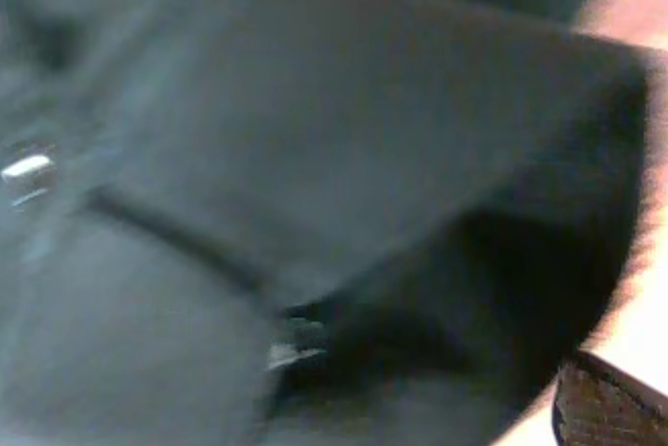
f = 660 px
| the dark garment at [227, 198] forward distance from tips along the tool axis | 0.09 meters. |
